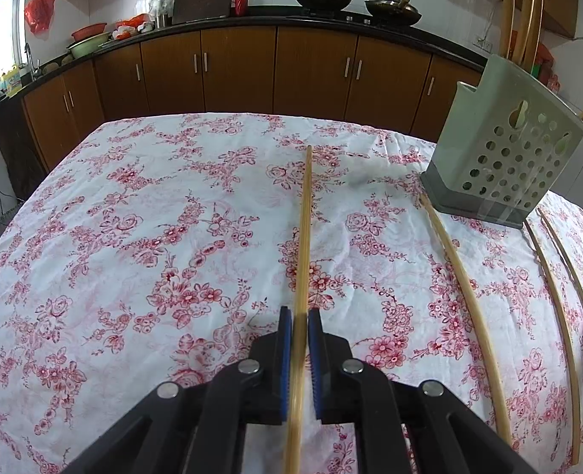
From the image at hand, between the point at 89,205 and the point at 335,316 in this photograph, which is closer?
the point at 335,316

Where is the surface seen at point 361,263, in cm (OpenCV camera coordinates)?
(4.1, 1.6, 15.0)

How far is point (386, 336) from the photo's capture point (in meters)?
0.119

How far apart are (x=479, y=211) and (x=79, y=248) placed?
32.2 cm

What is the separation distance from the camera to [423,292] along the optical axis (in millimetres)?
138

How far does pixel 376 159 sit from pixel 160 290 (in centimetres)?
21.4

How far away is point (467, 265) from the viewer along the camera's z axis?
15.4cm

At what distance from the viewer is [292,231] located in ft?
0.535

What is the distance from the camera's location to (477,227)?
18.6cm

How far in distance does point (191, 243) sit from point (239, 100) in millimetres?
1263

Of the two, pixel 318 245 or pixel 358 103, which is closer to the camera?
pixel 318 245

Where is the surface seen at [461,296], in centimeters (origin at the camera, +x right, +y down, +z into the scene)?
(10.8, 3.6, 13.7)

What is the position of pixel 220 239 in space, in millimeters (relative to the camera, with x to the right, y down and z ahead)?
(-43, 1, 154)

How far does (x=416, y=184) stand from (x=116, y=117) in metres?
1.730

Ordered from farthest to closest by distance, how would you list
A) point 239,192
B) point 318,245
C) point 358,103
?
point 358,103 > point 239,192 > point 318,245

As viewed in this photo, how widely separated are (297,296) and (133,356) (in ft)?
0.296

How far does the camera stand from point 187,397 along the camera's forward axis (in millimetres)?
61

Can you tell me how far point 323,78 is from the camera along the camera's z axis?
1.068 meters

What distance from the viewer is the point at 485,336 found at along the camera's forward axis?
0.376ft

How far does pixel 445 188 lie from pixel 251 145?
0.175 metres

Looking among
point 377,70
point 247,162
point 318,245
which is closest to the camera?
point 318,245

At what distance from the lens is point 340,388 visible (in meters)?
0.066

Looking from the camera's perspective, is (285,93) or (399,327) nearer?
(399,327)
